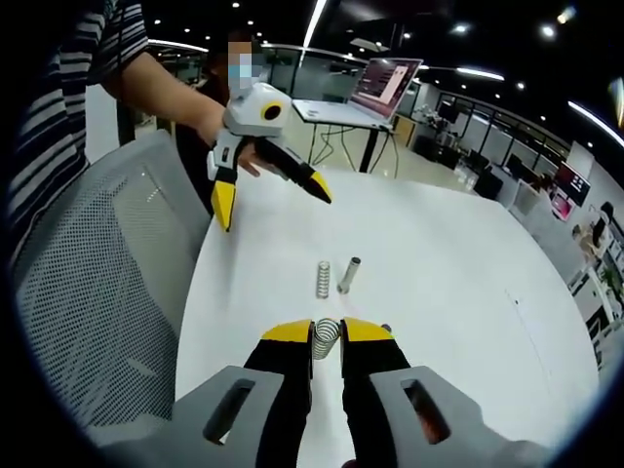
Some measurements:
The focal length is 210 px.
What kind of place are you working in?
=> You are in an open office with rows of ceiling lights and several workstations.
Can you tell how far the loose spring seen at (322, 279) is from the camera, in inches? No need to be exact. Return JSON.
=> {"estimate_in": 10}
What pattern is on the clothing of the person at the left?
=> It has light horizontal stripes on a dark background.
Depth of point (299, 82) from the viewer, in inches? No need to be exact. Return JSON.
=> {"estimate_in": 162}
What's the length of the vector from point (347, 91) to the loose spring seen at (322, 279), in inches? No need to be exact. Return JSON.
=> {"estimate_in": 214}
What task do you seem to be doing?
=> Picking up small metal parts
